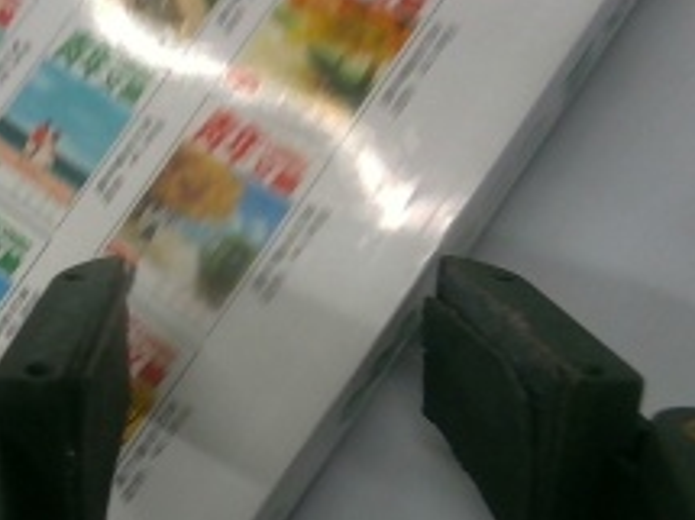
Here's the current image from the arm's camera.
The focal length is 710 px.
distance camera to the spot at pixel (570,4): 4.6 inches
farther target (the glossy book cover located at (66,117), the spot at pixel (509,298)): the glossy book cover located at (66,117)
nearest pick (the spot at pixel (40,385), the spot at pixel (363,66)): the spot at pixel (40,385)
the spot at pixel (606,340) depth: 4.6 inches
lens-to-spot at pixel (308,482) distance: 4.6 inches
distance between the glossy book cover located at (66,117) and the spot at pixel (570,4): 3.2 inches
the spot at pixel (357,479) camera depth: 4.7 inches
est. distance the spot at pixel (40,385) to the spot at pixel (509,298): 2.1 inches
